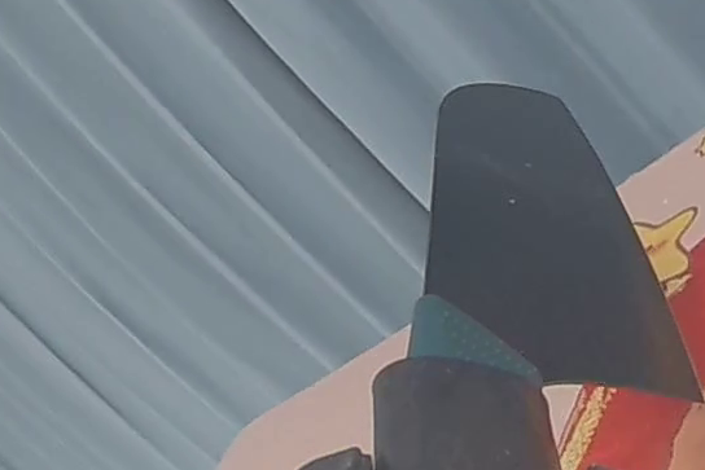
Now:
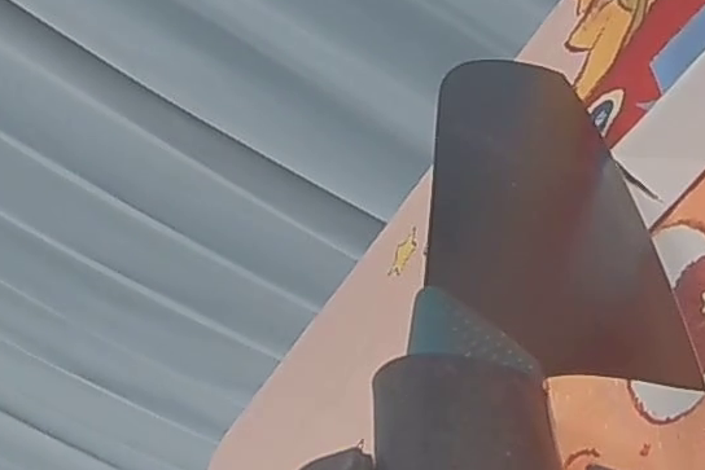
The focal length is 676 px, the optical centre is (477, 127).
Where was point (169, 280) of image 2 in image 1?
[221, 239]
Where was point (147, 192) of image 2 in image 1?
[229, 146]
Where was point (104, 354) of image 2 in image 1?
[131, 291]
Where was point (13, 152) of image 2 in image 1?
[106, 67]
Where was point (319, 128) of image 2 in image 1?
[425, 133]
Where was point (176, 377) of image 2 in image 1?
[196, 336]
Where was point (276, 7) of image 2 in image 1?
out of view
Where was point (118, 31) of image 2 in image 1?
out of view
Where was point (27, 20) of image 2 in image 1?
out of view
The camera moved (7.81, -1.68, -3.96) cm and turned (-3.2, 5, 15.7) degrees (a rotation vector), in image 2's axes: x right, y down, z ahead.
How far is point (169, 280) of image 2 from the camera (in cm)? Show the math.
Match in image 1: (221, 239)
Lens distortion: too large to triangulate
Depth ≈ 122.4 cm
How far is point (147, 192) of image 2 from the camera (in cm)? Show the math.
Match in image 1: (229, 146)
Lens distortion: too large to triangulate
Depth ≈ 110.1 cm
